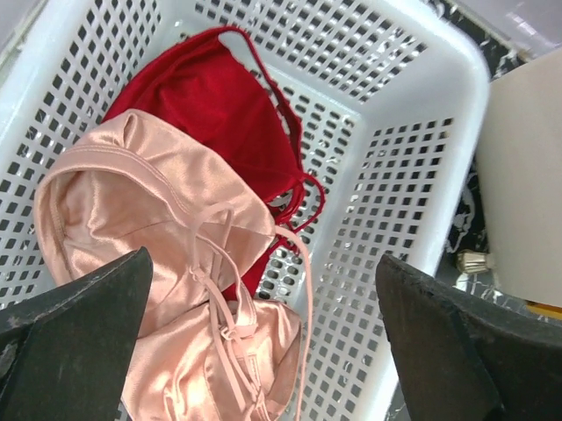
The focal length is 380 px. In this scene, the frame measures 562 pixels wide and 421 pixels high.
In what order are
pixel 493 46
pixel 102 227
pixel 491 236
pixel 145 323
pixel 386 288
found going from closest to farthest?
pixel 386 288
pixel 102 227
pixel 145 323
pixel 491 236
pixel 493 46

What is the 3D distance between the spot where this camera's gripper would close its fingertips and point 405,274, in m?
0.06

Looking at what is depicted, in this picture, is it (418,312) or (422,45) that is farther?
(422,45)

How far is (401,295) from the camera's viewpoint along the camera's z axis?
0.12 meters

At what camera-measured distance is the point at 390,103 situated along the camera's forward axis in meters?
0.32

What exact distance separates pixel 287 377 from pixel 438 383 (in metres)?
0.21

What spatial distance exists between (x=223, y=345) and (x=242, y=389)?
0.106ft

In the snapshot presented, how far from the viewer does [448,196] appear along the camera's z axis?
0.25 metres

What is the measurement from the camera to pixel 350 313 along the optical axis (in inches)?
10.92

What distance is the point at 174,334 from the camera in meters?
0.23

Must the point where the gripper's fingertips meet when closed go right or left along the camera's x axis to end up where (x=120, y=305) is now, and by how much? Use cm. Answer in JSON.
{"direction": "left", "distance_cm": 4.3}

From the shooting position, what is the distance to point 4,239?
206 mm

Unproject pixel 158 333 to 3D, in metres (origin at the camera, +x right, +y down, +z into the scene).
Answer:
(-0.073, 0.074, 0.222)

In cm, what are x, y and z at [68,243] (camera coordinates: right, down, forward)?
(-11.4, 1.8, 19.9)

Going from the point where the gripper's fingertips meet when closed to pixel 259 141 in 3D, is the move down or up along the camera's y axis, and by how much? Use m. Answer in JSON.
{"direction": "up", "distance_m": 0.070}

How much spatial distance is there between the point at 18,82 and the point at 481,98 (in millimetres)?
282

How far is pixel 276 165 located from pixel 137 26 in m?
0.14

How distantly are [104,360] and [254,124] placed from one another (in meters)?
0.21

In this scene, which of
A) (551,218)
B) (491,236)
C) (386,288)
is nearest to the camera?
(386,288)

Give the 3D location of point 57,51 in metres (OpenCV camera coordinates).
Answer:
(-0.116, -0.083, 0.192)

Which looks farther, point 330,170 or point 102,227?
point 330,170

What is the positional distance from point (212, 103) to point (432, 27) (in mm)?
163

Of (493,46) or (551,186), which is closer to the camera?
(551,186)

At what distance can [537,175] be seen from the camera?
25.6cm

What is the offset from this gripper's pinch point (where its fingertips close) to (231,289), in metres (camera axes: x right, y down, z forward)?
(-0.025, 0.033, 0.103)

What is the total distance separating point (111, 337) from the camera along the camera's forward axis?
0.364ft

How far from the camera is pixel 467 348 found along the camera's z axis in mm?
82
